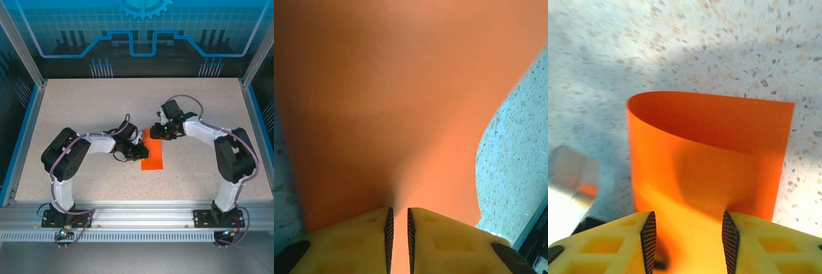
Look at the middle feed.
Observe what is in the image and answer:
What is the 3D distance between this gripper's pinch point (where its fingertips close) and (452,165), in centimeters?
4.4

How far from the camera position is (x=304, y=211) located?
64mm

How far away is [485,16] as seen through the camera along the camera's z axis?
103 millimetres

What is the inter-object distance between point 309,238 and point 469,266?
4.5cm

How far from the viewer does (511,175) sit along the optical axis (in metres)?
0.201

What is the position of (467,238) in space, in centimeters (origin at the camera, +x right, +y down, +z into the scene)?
(1.7, 3.0, 6.7)

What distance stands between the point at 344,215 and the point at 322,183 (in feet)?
0.056

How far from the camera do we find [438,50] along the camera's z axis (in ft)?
0.281

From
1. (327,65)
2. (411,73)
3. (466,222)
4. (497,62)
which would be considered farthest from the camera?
(466,222)

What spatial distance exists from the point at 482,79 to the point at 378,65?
0.229 feet

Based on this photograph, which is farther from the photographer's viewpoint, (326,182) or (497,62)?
(497,62)

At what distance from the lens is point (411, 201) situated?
103 mm

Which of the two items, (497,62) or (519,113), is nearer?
(497,62)

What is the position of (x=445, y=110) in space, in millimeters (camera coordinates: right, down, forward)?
(15, -12, 102)

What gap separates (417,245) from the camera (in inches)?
2.52

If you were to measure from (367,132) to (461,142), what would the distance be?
0.214ft

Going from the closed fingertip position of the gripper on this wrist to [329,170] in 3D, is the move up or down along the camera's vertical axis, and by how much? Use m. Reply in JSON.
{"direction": "up", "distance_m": 0.024}

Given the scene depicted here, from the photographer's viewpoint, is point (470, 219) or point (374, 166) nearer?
point (374, 166)

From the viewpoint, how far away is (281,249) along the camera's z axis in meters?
0.062

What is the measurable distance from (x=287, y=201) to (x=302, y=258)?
0.051 ft

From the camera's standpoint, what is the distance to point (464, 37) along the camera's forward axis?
0.096 meters

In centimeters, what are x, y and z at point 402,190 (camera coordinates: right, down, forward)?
(-0.4, 2.3, 9.6)

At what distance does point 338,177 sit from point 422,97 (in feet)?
0.141

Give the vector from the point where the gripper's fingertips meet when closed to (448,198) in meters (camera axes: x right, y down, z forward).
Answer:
(0.026, 0.001, 0.036)

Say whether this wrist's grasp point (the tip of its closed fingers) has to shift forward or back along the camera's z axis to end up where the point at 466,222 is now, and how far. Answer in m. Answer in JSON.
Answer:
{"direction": "forward", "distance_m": 0.064}

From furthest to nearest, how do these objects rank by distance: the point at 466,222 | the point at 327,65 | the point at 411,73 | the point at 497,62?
the point at 466,222 → the point at 497,62 → the point at 411,73 → the point at 327,65

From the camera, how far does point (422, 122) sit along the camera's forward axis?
9.2 centimetres
